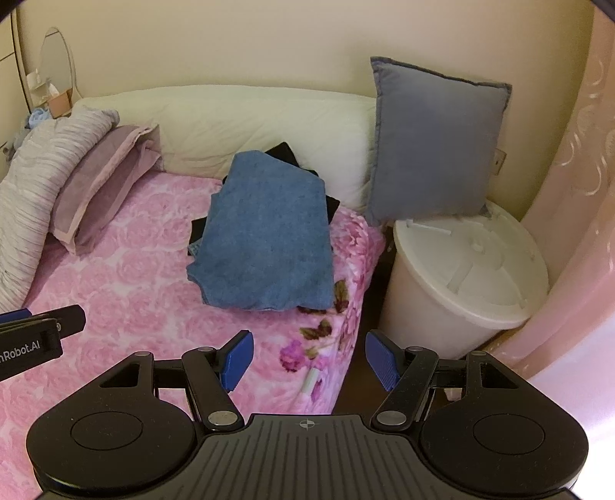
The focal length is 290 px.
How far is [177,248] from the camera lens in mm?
671

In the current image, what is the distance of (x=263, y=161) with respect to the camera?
597 mm

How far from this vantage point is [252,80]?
0.771 m

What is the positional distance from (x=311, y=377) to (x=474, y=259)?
49.4cm

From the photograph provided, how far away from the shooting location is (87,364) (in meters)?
0.462

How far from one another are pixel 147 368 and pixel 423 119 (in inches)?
26.51

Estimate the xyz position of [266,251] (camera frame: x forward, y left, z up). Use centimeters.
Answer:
(53.5, 7.8, 2.8)

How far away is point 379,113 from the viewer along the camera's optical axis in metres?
0.569

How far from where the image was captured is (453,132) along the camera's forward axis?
1.860 ft

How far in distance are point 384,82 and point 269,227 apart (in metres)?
0.402

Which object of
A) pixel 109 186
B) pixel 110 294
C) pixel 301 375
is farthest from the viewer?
pixel 109 186

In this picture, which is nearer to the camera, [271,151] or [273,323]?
[273,323]

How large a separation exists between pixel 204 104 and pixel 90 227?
500 mm

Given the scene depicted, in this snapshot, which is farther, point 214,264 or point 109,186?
point 109,186

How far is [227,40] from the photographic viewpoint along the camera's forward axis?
685mm

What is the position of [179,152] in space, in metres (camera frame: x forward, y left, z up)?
(0.802, 0.411, 0.365)

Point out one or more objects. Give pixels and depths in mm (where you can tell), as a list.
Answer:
- folded blue denim garment [269, 239]: 543 mm
- pink curtain [569, 192]
- white lidded bin [461, 277]: 597 mm
- blue-grey cushion [434, 146]: 589 mm

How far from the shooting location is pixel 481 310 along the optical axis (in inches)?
20.76
